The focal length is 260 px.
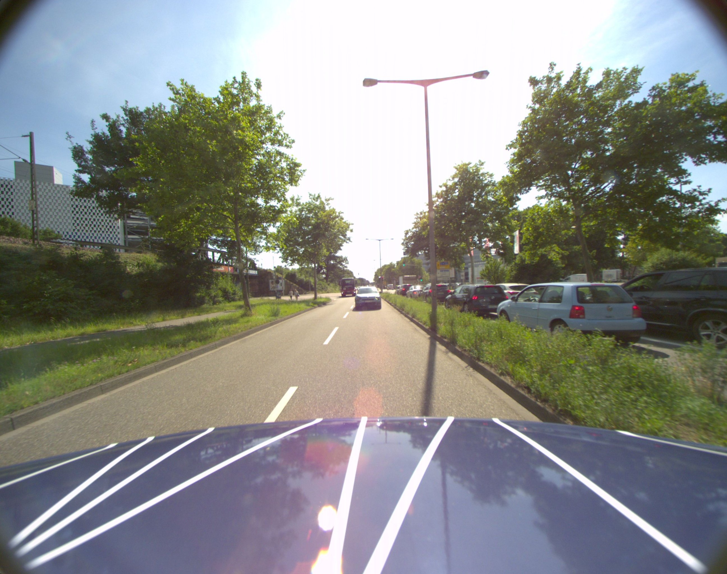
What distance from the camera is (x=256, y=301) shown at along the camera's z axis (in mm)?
32187

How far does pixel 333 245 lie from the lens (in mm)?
27870

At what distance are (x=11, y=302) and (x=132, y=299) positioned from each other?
19.2 ft

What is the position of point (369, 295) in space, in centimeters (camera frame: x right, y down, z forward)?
(32, 43, 1812)

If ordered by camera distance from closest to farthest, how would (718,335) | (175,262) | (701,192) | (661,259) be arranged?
(718,335) → (701,192) → (661,259) → (175,262)

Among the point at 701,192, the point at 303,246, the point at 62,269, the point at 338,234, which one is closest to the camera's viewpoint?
the point at 701,192

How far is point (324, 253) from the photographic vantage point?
110 ft

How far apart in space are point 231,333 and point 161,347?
2049 millimetres

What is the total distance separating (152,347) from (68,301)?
12.6 m

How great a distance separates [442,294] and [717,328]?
504 inches

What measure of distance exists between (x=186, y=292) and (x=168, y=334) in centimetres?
1826

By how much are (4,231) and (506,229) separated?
7128cm

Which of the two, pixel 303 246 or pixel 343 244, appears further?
pixel 343 244

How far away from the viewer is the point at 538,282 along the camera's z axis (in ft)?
94.7

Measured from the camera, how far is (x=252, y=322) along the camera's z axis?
11322 millimetres

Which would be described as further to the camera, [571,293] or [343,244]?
[343,244]

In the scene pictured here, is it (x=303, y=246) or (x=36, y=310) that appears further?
(x=303, y=246)

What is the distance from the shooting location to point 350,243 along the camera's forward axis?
31.8 metres

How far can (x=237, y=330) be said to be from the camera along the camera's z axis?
9418 mm

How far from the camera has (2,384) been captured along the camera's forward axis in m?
4.60

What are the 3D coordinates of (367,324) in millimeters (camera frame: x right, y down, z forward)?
(114, 1515, 10982)

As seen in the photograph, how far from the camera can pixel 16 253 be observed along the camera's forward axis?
17.2 meters

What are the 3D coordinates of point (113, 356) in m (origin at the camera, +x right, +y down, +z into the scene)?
(-5.69, 1.51, 5.78)
